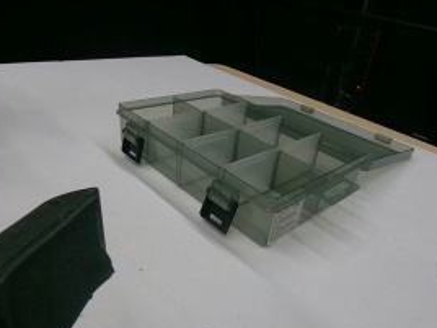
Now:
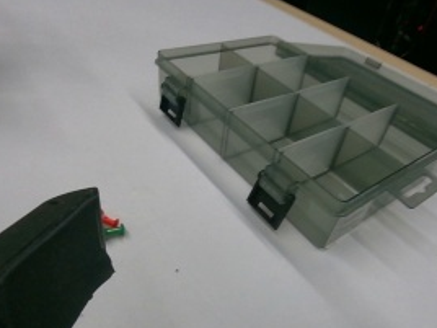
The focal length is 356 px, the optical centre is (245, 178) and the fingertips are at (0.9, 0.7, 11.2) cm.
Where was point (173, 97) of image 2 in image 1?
[133, 138]
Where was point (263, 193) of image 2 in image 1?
[212, 204]
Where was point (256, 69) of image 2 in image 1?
[204, 113]
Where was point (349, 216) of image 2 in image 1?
[283, 213]
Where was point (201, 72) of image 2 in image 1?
[157, 117]
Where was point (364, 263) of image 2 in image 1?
[301, 255]
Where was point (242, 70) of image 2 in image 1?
[191, 115]
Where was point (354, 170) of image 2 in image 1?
[290, 185]
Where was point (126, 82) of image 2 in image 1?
[92, 133]
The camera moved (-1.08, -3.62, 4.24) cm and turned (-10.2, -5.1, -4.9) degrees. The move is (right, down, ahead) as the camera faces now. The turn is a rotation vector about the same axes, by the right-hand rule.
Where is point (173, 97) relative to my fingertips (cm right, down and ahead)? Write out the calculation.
Match in image 1: (133, 138)
Lens distortion: small
Without the rotation = (133, 138) rotated by (10.2, 5.1, 4.9) degrees = (170, 65)
Shift in y = 65 − 97 = -32 px
Pixels from centre = 65 − 178 = -113 px
Depth = (focal length × move down − pixels from centre × move ahead) / shift = (356 × (-3.62) − (-113) × 4.24) / (-32) = (-1288.72 − (-479.12)) / (-32) = -809.6 / (-32) = 25.3 cm
Right of the camera = (x − centre x) × depth / focal length = (173 − 245) × 25.3 / 356 = -5.1 cm
Down from the camera = (y − centre y) × depth / focal length = (97 − 178) × 25.3 / 356 = -5.8 cm
Offset = (right, down, depth) − fingertips = (-5.1, -5.8, 25.3) − (0.9, 0.7, 11.2) = (-6.0, -6.5, 14.1) cm
Between the fingers? no
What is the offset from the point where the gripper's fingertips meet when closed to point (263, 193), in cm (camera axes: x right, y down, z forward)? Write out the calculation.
Match in image 1: (212, 204)
Lens distortion: small
Without the rotation = (212, 204) rotated by (10.2, 5.1, 4.9) degrees = (244, 139)
Shift in y = 139 − 193 = -54 px
Pixels from centre = 139 − 178 = -39 px
Depth = (focal length × move down − pixels from centre × move ahead) / shift = (356 × (-3.62) − (-39) × 4.24) / (-54) = (-1288.72 − (-165.36)) / (-54) = -1123.36 / (-54) = 20.8 cm
Right of the camera = (x − centre x) × depth / focal length = (263 − 245) × 20.8 / 356 = 1.1 cm
Down from the camera = (y − centre y) × depth / focal length = (193 − 178) × 20.8 / 356 = 0.9 cm
Offset = (right, down, depth) − fingertips = (1.1, 0.9, 20.8) − (0.9, 0.7, 11.2) = (0.2, 0.2, 9.6) cm
Between the fingers? no
